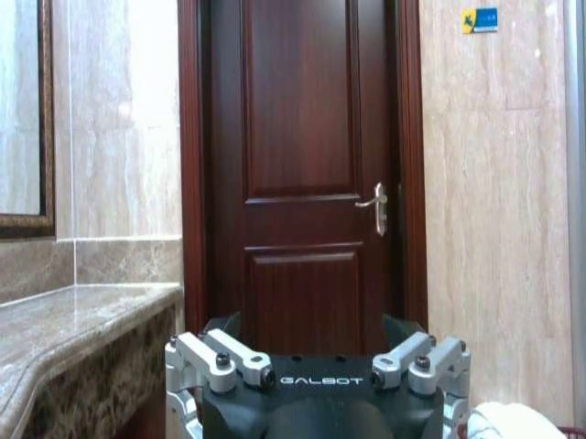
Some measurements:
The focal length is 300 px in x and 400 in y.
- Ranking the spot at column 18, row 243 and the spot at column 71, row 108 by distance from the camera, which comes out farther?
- the spot at column 71, row 108
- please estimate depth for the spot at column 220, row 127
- 43.9 inches
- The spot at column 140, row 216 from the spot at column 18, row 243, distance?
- 12.4 inches
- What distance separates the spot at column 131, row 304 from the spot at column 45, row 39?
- 29.7 inches
